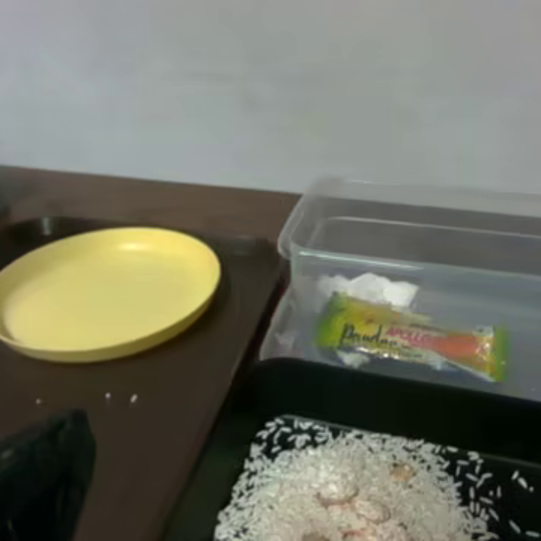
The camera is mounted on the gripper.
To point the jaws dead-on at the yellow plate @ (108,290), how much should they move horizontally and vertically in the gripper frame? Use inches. Shift 7.4 inches left and 4.8 inches down.
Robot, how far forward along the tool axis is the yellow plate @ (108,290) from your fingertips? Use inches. Approximately 11.9 inches.
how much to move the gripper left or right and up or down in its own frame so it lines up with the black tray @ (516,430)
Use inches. Move 4.3 inches right and 5.0 inches down.
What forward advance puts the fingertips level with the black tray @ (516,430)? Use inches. 5.6 inches along the approach axis.
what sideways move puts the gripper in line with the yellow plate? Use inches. Roughly 7.4 inches left.
